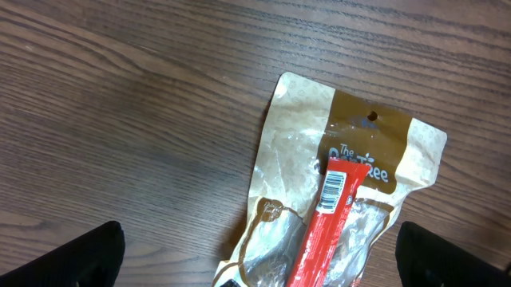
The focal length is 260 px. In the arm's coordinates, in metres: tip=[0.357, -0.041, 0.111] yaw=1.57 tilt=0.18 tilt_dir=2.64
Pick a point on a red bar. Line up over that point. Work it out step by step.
Red bar: at (332, 215)
Spot straight below the gripper: (243, 142)
Error right in the image ≈ 0.067 m
Error up in the image ≈ -0.049 m
Image right, in the arm's axes = (cos(yaw), sin(yaw)) = (cos(1.57), sin(1.57)) = (0.001, 1.000)
Image up, in the arm's axes = (-sin(yaw), cos(yaw)) = (-1.000, 0.001)
Move = error right · image right + error up · image up = 0.067 · (0.001, 1.000) + (-0.049) · (-1.000, 0.001) = (0.049, 0.067) m
Goal = tip + move = (0.357, -0.041) + (0.049, 0.067) = (0.406, 0.026) m
Distance to move = √(0.049² + 0.067²) = 0.083 m
Lined up already (within 0.02 m)? 0.083 ≥ 0.02, so no
